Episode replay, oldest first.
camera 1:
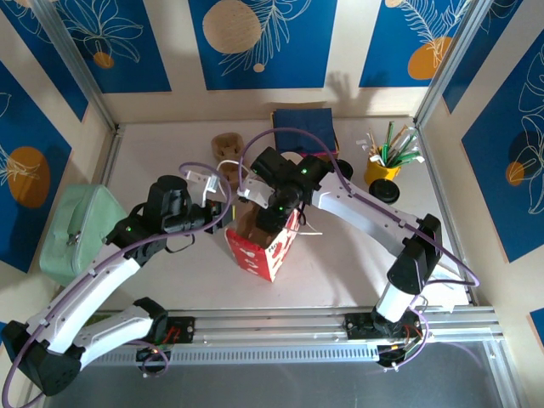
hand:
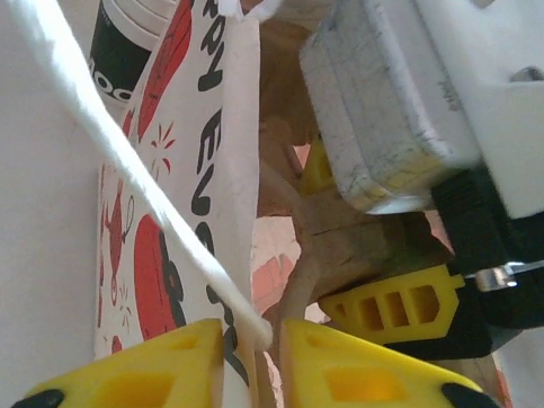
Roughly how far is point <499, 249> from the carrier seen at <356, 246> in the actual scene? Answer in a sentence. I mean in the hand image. The real-world distance between point <499, 249> and the carrier seen at <356, 246> is approximately 9 centimeters.
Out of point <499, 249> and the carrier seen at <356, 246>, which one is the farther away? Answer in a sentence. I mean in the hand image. Between point <499, 249> and the carrier seen at <356, 246>, the one lying at greater depth is the carrier seen at <356, 246>.
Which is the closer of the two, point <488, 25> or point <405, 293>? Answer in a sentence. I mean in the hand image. Looking at point <488, 25> and point <405, 293>, what sits nearer the lens is point <488, 25>.
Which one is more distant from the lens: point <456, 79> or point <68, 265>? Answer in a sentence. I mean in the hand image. Of point <456, 79> and point <68, 265>, the more remote from the camera is point <68, 265>.
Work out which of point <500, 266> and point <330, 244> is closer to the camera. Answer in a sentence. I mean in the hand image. Of point <500, 266> and point <330, 244>, the camera is closer to point <500, 266>.
